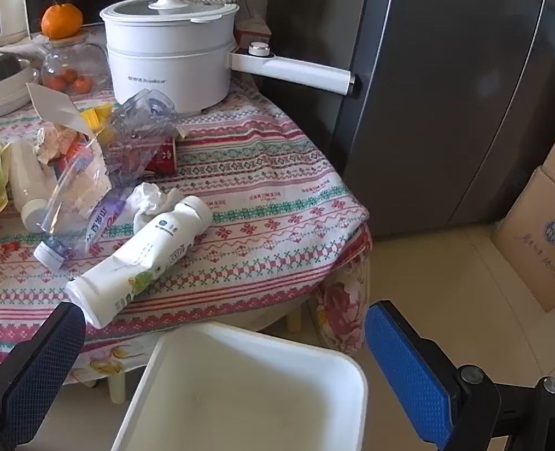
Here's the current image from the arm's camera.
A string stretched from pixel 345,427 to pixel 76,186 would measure 37.7 cm.
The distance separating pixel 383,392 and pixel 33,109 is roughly 86.2 cm.
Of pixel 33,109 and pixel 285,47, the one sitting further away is pixel 285,47.
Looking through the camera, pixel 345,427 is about 31.0 cm away.
